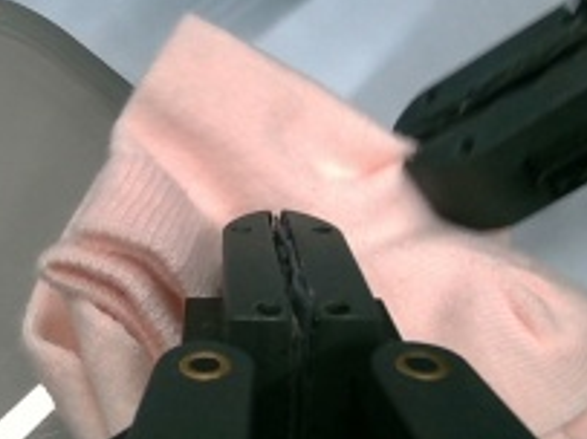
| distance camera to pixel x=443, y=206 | 4 inches |
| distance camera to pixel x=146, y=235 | 3 inches |
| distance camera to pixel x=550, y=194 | 5 inches |
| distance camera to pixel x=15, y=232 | 5 inches |
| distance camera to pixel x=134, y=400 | 3 inches |
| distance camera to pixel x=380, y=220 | 4 inches |
